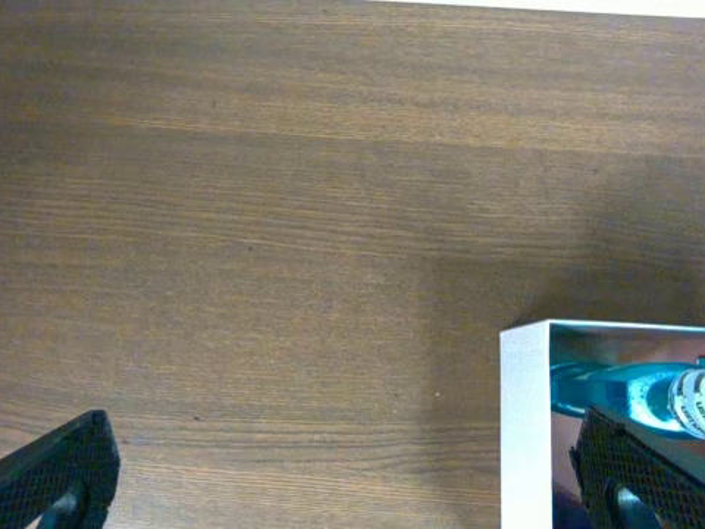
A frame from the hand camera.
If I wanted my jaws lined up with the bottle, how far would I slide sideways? 6.4 in right, roughly.
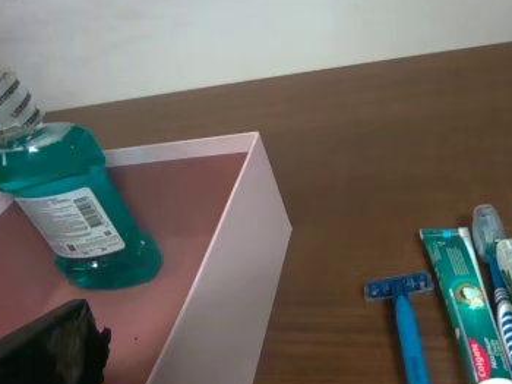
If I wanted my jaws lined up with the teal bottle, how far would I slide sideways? 6.9 in left, roughly.
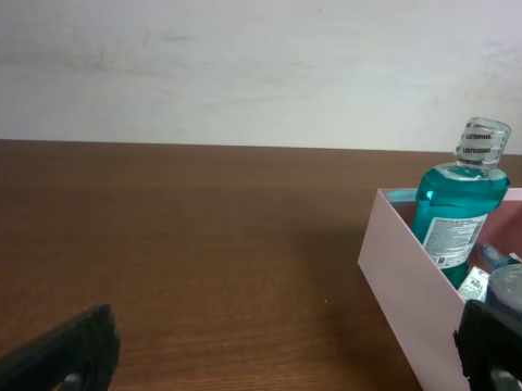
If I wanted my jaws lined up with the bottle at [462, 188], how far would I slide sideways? 5.3 in right, roughly.
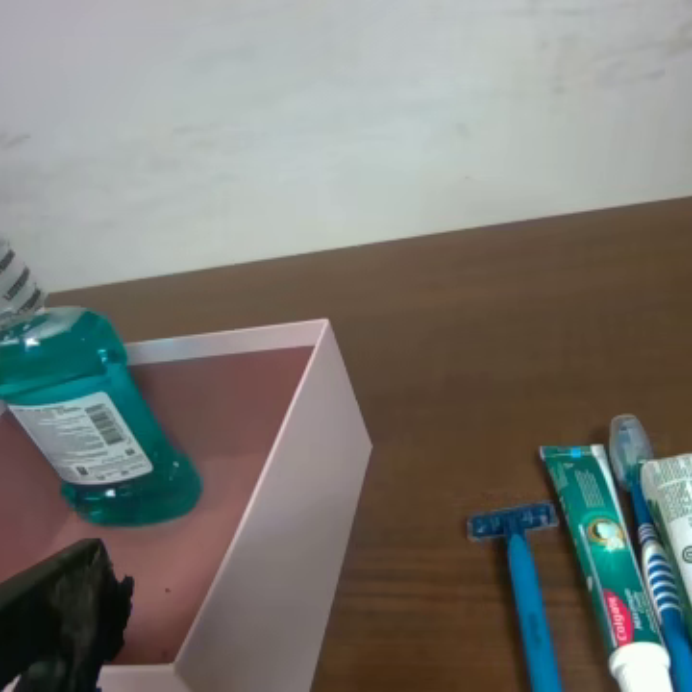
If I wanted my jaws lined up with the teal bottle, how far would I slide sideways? 6.9 in left, roughly.
